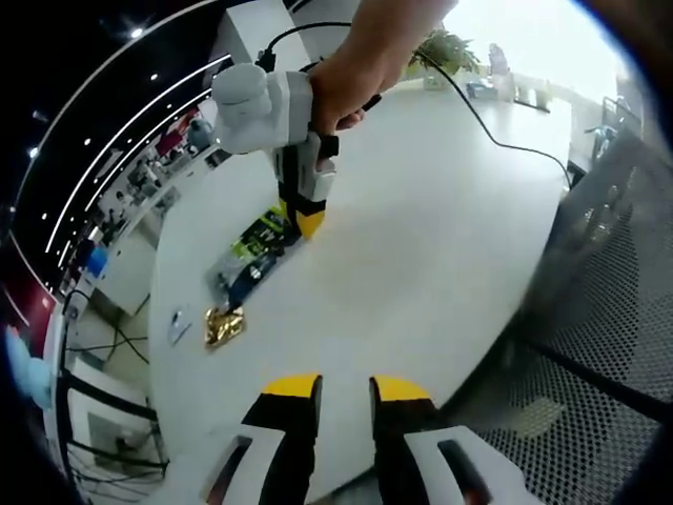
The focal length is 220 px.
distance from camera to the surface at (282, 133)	13.3 cm
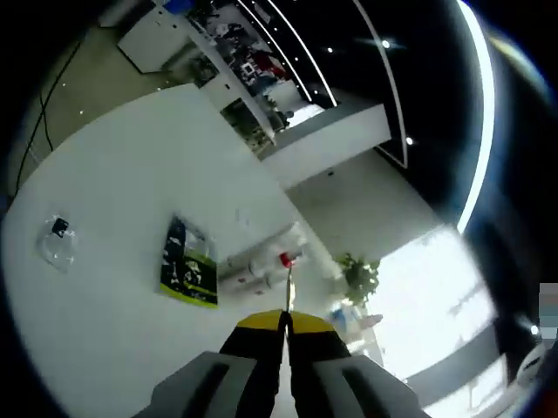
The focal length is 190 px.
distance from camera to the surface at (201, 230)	38.2 cm
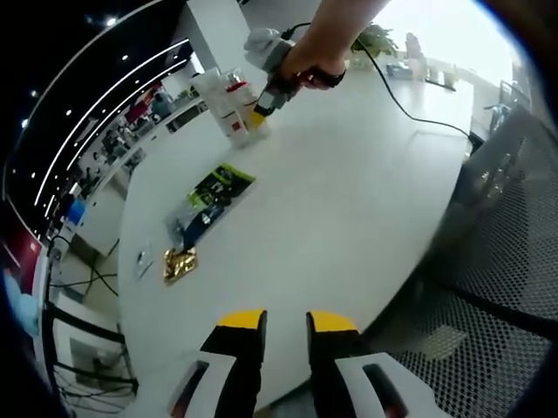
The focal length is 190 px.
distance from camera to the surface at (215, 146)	40.7 cm
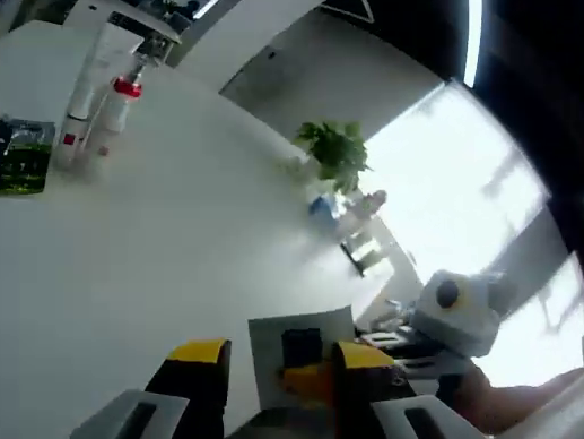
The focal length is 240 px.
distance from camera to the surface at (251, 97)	291.0 cm
